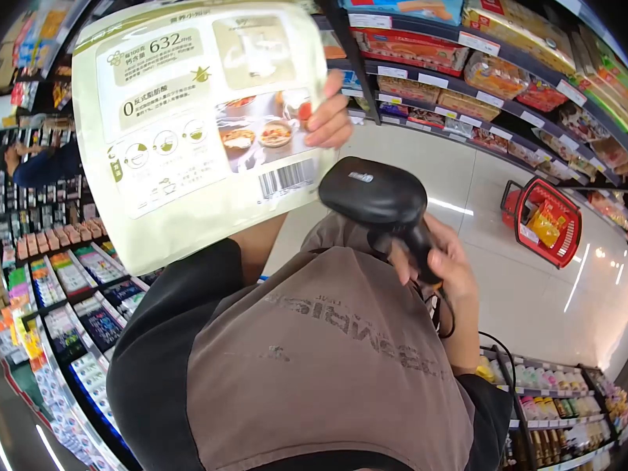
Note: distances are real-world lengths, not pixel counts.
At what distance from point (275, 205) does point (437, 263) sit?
0.164 metres

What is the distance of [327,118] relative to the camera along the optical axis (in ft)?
0.759

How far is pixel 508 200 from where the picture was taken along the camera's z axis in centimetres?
94.4

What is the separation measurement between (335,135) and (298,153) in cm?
4.5

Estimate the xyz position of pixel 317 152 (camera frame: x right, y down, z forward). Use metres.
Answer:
(0.004, -0.089, 0.248)

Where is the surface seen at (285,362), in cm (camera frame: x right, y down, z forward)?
(-2.0, 8.7, 14.9)

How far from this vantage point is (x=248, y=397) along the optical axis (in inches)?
4.64

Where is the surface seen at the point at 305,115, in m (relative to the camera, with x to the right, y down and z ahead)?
(-0.008, -0.124, 0.230)

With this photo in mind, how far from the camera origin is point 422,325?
0.299m

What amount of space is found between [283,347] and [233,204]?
13.2 centimetres

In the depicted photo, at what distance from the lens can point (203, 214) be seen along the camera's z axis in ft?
0.654

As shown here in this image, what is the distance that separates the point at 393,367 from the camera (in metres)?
0.192

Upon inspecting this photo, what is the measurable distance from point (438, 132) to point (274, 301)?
1.262m

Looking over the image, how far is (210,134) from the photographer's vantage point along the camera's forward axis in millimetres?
183

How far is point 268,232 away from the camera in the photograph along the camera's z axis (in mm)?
334

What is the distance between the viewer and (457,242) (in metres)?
0.232
